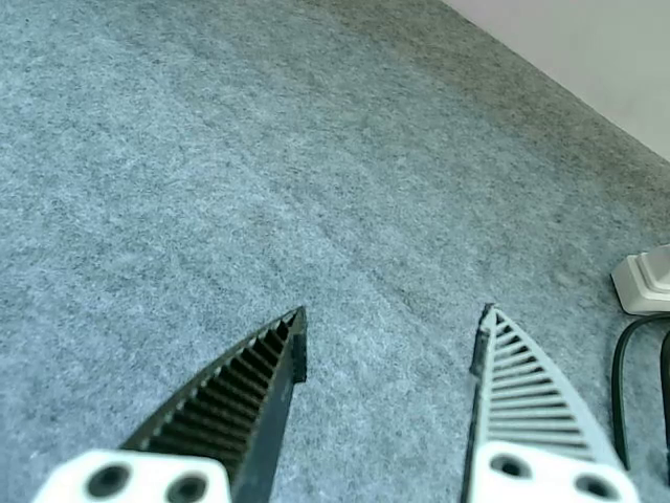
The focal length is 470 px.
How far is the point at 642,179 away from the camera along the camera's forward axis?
0.360 m

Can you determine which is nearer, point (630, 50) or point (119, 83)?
point (119, 83)

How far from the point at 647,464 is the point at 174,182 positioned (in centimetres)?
26.0

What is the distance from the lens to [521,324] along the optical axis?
243 mm

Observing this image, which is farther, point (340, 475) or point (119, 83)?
point (119, 83)

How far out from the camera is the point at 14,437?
159 millimetres

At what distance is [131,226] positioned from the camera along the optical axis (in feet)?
0.727

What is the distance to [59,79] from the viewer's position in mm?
270

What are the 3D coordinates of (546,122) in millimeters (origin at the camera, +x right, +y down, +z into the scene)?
(169, -105, 381)

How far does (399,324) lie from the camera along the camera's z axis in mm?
225

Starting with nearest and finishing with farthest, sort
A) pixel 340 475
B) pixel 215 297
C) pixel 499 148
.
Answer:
pixel 340 475 → pixel 215 297 → pixel 499 148

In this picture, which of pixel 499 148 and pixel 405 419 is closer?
pixel 405 419

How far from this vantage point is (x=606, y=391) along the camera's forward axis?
0.753 ft

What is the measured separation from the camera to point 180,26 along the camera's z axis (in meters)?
0.334

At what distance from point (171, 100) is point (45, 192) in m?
0.096

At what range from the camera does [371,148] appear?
305 millimetres

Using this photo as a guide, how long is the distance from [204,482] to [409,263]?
0.622ft

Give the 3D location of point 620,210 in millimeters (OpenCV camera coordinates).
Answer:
(196, -30, 328)

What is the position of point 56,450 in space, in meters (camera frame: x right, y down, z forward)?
(-0.095, 0.066, 0.160)

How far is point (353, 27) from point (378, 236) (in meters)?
0.230

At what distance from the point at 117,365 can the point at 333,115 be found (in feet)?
0.679

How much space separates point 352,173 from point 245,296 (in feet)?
0.361

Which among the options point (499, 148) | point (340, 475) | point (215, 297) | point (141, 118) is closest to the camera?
point (340, 475)
